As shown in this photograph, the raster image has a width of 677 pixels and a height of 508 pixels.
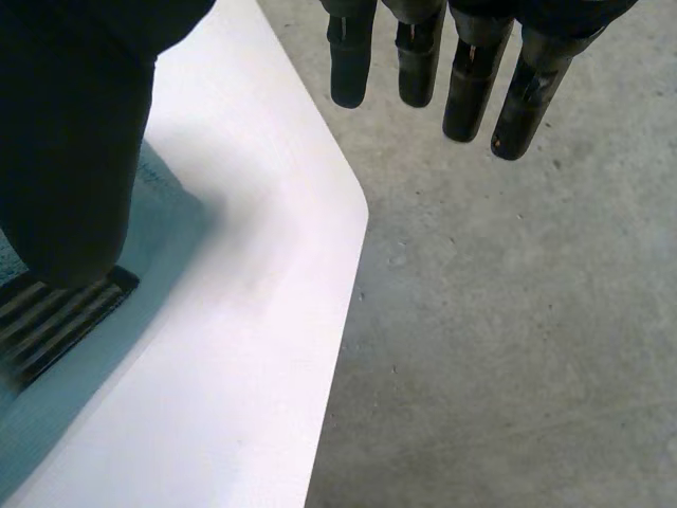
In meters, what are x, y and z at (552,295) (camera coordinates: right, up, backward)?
(0.327, -0.068, -0.623)

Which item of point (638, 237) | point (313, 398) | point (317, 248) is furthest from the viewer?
point (638, 237)

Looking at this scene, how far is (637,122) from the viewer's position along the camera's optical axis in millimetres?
493

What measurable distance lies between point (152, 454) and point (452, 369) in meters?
0.65

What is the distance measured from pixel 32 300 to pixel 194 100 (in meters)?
0.19

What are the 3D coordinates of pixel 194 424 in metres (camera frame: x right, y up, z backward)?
(-0.063, -0.078, -0.185)

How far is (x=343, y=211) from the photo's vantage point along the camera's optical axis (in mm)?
479

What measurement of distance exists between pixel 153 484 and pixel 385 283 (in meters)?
0.53

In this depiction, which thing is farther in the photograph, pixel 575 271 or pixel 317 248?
pixel 575 271

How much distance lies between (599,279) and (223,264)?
22.36 inches

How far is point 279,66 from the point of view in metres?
0.48

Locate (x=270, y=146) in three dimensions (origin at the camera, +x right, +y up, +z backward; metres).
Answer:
(-0.057, 0.091, -0.365)

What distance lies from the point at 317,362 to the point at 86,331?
0.18 m

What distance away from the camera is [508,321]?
0.66m

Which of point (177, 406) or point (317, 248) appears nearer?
point (177, 406)

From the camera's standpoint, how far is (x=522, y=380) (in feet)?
2.34

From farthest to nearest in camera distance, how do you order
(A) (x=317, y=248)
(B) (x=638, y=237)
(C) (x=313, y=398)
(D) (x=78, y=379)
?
(B) (x=638, y=237), (A) (x=317, y=248), (C) (x=313, y=398), (D) (x=78, y=379)

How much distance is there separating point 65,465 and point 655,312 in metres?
0.72

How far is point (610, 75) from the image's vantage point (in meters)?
0.47

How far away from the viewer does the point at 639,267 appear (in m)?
0.57

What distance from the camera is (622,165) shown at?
51.9 cm

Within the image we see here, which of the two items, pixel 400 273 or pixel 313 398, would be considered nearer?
pixel 313 398

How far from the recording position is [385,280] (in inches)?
26.25
